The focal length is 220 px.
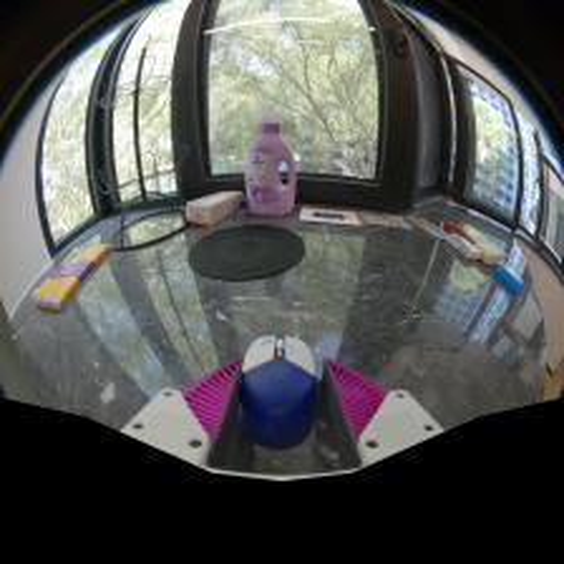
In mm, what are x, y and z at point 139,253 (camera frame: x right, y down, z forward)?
(-309, -61, 402)

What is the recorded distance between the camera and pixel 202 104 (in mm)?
471

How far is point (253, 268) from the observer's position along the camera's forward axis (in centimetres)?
34.5

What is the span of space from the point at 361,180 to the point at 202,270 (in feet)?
1.73

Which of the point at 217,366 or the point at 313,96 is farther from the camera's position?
the point at 313,96

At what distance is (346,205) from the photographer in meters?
0.61

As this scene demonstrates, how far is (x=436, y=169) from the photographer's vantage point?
2.810ft

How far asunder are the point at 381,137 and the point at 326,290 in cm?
52.3

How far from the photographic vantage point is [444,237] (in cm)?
47.9

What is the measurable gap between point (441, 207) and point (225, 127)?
974mm

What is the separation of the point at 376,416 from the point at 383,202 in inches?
25.51

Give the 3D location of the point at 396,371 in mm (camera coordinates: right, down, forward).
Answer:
(117, 92, 190)

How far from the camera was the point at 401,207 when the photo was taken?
0.59 metres

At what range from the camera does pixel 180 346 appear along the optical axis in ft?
0.71

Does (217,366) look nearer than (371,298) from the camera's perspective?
Yes

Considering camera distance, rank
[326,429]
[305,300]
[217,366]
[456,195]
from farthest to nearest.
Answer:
[456,195] > [305,300] > [217,366] > [326,429]

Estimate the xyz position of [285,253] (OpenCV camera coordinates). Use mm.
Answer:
(6, -49, 383)

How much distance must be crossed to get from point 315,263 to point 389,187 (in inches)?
16.13

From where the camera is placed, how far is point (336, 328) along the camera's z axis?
0.797 feet

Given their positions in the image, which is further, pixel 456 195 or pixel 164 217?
pixel 456 195

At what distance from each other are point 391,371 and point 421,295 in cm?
15.5

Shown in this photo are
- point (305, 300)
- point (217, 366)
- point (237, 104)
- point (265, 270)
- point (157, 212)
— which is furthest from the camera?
point (157, 212)

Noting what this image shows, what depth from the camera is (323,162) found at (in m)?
0.59
